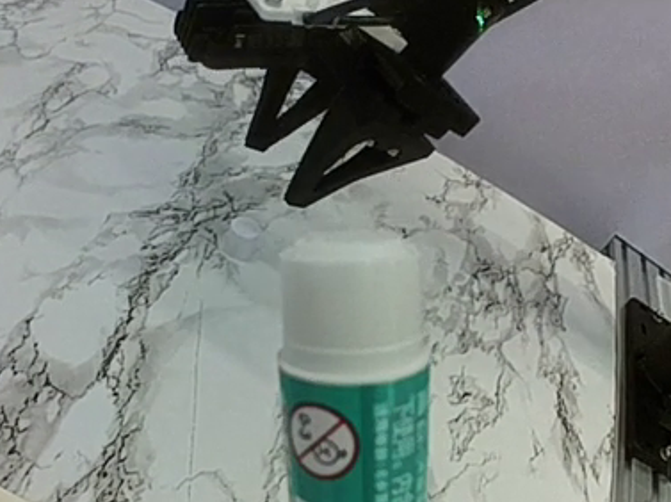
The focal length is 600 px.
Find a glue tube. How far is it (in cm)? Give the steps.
Position in the image: (355, 351)
Endpoints: (291, 463), (426, 463)
Span in the image = 426 - 291 = 135 px
Real span ≈ 1.7 cm
Distance from the camera = focal length * real span / span in the image = 600 * 1.7 / 135 = 7.6 cm
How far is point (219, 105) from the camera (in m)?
0.50
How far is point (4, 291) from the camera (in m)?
0.29
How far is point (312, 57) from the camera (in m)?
0.26
